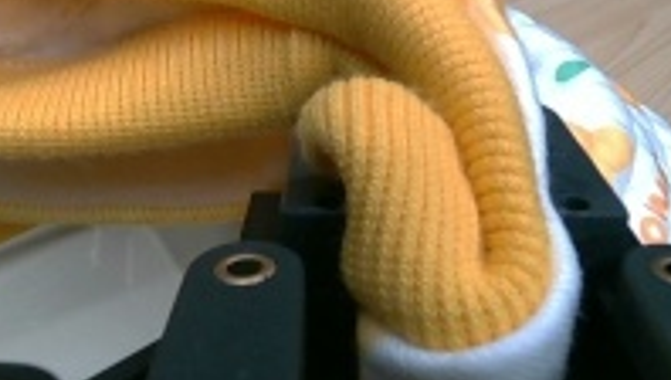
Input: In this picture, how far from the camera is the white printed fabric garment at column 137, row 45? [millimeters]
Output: 97
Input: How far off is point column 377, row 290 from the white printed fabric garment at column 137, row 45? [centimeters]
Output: 4.9
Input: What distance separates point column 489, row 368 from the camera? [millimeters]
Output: 69
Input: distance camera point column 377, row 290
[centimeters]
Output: 7.2
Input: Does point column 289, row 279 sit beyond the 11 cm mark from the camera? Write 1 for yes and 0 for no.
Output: 0
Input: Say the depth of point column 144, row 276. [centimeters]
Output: 31.4
